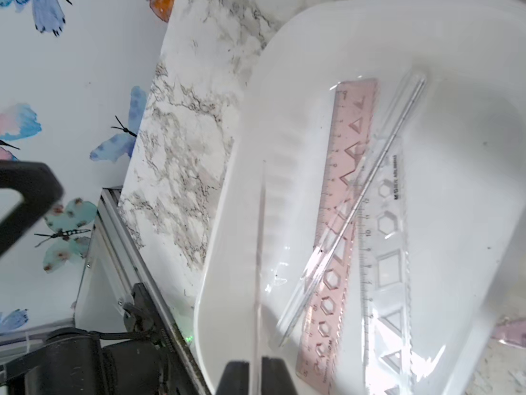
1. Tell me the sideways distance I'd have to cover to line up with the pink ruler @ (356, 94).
2.9 in right
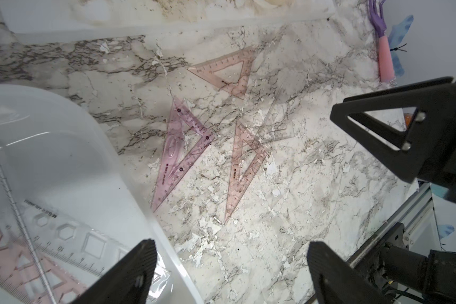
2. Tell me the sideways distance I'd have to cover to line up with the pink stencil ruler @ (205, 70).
1.4 in left
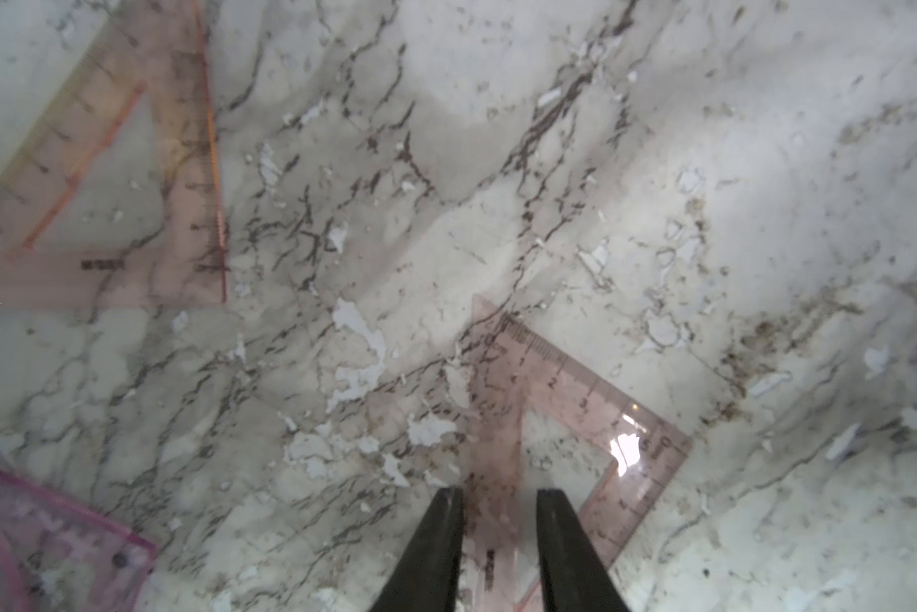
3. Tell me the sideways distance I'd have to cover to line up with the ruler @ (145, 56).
3.6 in left
